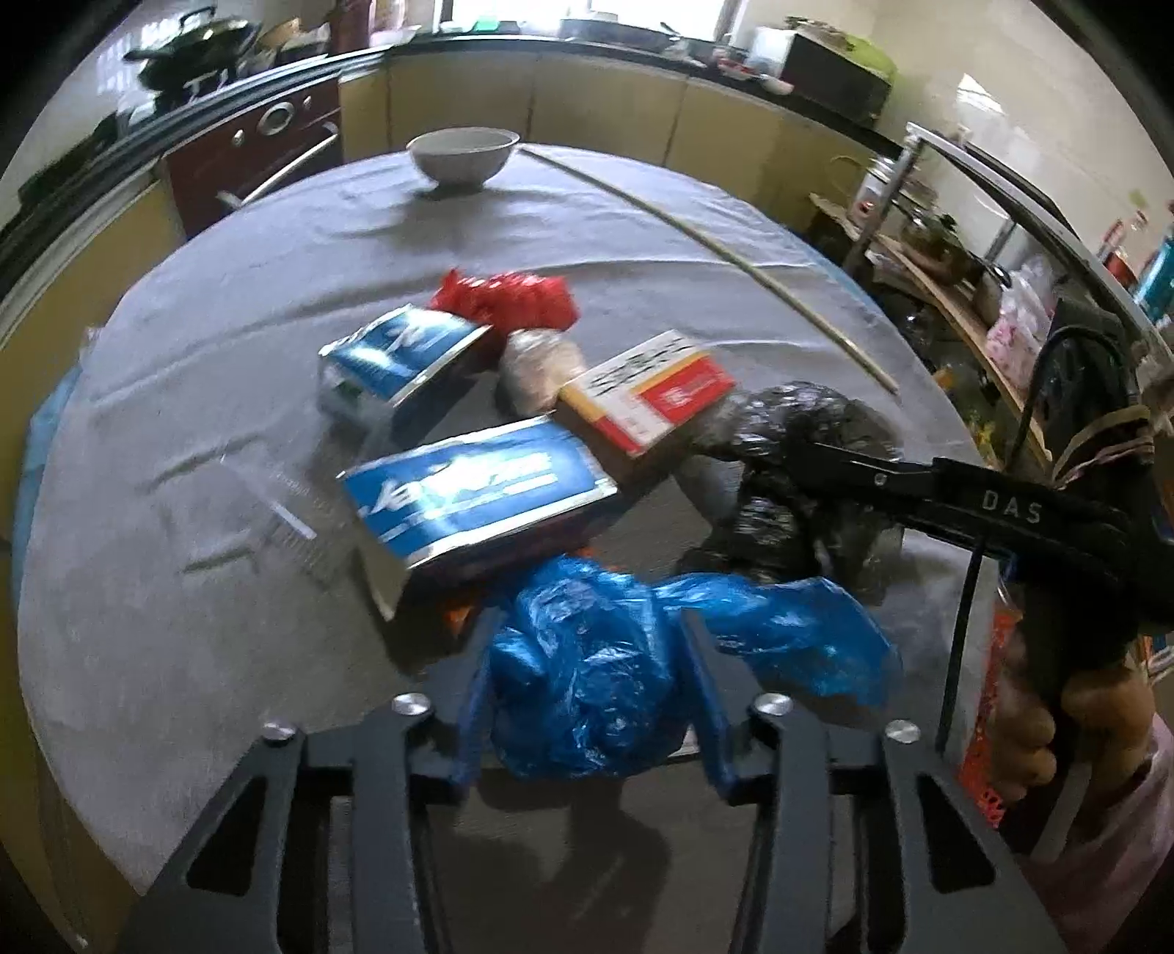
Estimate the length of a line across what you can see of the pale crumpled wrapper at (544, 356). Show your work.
Actual size ≈ 4.5 cm
Edge pixels: (507, 398), (565, 334)
Apparent size = √((565 - 507)² + (398 - 334)²) = 86 px
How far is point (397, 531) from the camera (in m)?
0.125
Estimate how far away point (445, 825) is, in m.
0.134
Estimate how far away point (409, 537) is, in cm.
12.4
